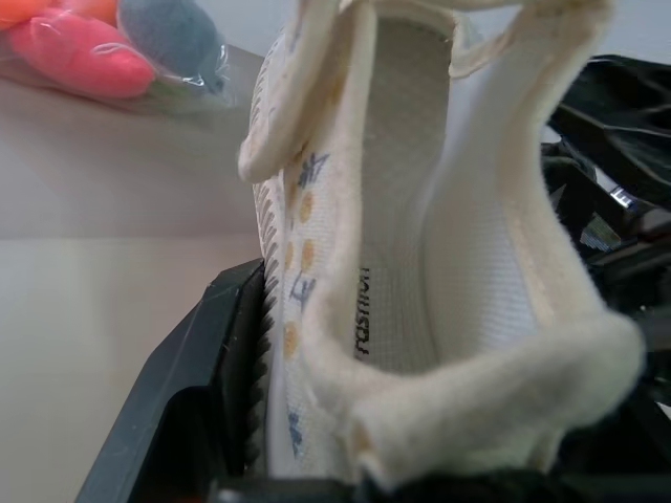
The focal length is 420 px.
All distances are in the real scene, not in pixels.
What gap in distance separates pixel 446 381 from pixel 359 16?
0.187 feet

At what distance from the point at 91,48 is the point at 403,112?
25.6cm

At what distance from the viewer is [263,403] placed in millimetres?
66

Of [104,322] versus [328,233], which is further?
[104,322]

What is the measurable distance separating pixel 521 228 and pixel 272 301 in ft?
0.146

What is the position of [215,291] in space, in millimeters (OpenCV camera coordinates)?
(-22, 7, 77)

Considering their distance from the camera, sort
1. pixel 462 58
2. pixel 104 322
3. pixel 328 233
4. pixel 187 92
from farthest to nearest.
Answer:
pixel 187 92 → pixel 104 322 → pixel 462 58 → pixel 328 233

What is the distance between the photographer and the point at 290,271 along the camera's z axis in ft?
0.213

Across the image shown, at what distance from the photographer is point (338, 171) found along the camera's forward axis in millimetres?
61

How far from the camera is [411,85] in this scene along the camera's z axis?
9.1cm

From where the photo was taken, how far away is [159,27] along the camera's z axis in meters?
0.284

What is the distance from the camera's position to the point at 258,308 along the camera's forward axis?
0.258ft

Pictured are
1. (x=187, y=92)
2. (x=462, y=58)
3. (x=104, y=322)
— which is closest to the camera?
(x=462, y=58)

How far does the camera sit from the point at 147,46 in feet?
0.910

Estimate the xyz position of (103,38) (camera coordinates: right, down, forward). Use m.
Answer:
(-0.148, -0.137, 0.260)

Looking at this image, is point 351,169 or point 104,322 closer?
point 351,169

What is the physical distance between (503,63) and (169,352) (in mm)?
73

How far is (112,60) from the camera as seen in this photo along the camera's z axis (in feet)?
0.877

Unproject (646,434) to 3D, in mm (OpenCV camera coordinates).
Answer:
(50, 29, 65)

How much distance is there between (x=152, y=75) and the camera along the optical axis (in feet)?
0.942

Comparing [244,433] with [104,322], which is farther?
[104,322]

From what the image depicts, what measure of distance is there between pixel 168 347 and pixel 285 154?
0.123 ft
